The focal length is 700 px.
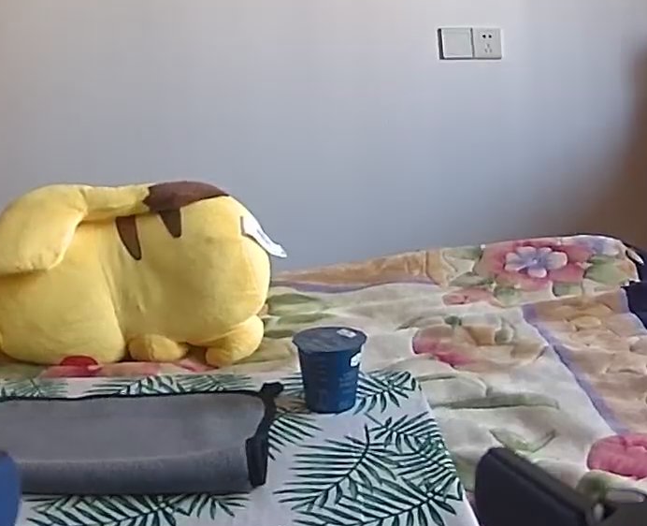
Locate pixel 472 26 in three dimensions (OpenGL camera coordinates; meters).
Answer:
(0.400, 0.619, -1.724)

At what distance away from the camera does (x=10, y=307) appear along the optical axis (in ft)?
2.541

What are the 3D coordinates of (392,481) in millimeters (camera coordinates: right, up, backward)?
(54, -165, -507)

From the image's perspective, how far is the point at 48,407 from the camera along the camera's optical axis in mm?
631

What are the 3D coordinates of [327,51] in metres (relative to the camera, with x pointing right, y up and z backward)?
(0.018, 0.547, -1.736)

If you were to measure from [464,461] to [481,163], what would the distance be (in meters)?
1.350

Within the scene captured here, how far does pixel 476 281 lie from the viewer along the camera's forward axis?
103.9 cm

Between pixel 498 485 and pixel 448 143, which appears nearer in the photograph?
pixel 498 485

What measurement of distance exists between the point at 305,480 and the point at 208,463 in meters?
0.076

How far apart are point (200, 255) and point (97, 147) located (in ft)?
3.681

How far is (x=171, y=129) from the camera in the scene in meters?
1.774

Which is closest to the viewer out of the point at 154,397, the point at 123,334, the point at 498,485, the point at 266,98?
the point at 498,485

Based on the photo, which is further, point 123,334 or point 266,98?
point 266,98

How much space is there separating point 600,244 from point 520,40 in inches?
33.99

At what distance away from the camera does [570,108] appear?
1.768 m

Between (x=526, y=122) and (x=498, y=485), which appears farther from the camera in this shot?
(x=526, y=122)

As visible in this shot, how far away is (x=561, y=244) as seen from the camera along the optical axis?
3.607 ft

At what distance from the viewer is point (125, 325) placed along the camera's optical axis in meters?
0.813

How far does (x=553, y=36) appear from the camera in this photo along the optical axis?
1.727 meters

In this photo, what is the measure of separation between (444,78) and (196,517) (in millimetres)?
1510

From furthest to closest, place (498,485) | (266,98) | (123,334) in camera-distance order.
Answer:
1. (266,98)
2. (123,334)
3. (498,485)

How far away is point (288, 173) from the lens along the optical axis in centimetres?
180.7

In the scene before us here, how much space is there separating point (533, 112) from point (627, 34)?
37.3cm
